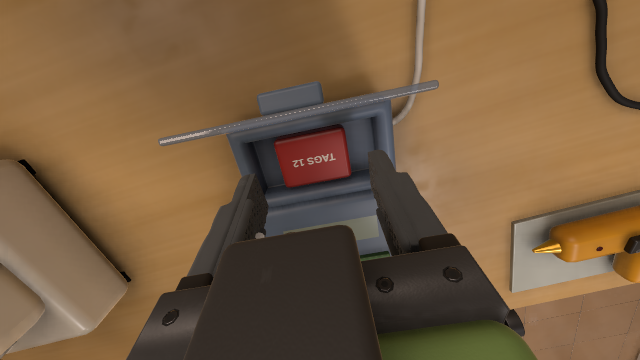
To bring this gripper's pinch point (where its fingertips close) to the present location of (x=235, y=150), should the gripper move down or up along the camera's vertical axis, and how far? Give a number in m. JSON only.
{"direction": "up", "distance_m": 0.024}

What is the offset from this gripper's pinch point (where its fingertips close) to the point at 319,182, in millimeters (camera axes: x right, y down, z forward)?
(3, 2, 61)

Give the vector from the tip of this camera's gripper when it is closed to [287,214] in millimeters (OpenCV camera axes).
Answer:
(-25, 30, 54)

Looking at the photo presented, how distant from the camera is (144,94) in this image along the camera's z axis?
21.0 cm

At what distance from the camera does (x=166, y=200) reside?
254mm

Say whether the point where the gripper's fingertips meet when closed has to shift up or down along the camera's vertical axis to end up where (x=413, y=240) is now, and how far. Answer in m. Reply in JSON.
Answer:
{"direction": "down", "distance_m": 0.021}

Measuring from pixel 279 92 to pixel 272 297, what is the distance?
8.8cm

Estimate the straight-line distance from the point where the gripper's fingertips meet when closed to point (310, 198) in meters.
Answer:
0.055

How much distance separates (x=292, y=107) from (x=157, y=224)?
244 mm

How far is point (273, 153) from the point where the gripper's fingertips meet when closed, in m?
0.073

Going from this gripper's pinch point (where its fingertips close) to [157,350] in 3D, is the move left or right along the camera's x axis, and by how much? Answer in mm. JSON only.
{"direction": "left", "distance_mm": 38}

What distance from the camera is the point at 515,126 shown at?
0.748 ft

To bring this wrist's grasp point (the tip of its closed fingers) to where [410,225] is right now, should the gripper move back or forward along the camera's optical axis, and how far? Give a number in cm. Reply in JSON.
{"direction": "back", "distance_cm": 6.5}

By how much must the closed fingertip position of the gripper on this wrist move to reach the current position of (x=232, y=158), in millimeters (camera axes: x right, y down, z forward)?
(-83, -21, 78)

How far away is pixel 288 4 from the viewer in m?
0.185

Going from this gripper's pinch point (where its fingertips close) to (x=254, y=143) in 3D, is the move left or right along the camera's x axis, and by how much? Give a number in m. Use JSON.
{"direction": "left", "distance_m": 0.054}

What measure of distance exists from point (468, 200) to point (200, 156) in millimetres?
282

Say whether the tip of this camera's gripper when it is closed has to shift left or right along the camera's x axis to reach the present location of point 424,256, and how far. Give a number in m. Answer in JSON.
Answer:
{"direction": "right", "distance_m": 0.033}

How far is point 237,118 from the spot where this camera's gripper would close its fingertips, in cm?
11.1

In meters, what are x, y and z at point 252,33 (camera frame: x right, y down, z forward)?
(-0.054, -0.117, 0.192)
